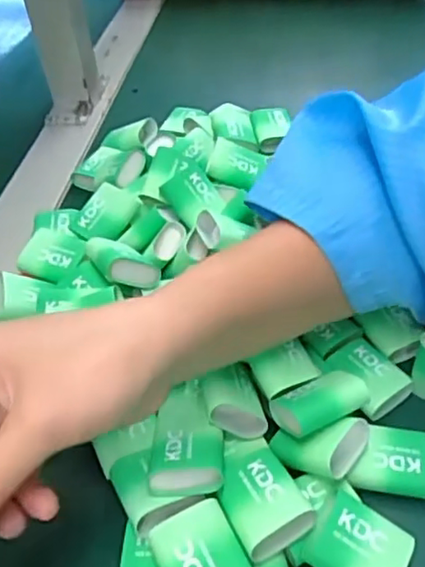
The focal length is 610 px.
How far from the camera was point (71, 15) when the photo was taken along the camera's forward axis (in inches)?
21.57

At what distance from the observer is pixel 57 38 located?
553 mm

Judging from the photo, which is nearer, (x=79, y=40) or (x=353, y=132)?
(x=353, y=132)

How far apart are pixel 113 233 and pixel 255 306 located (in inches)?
6.63

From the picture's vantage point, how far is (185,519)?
0.903 feet

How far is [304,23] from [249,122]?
1.044ft

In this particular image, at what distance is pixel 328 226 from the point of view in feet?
0.971

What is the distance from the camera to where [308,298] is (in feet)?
0.970

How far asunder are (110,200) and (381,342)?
20.4 cm

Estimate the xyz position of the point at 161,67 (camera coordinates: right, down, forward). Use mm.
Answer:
(-54, -233, 659)

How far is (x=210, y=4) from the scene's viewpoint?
77.9cm

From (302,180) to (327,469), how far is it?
0.478 ft

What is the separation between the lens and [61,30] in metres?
0.550

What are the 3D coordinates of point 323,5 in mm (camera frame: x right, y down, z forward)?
(145, -362, 776)

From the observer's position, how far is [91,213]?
0.421 metres

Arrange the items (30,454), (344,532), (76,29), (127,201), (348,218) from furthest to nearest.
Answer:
1. (76,29)
2. (127,201)
3. (348,218)
4. (344,532)
5. (30,454)

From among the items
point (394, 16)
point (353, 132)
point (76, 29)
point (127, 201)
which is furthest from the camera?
point (394, 16)

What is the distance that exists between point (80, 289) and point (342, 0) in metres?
0.604

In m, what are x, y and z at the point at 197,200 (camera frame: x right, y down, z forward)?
(-0.010, -0.058, 0.424)

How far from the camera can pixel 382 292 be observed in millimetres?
314

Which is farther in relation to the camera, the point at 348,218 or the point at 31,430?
the point at 348,218

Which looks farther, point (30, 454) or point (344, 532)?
point (344, 532)

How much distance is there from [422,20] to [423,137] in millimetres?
560
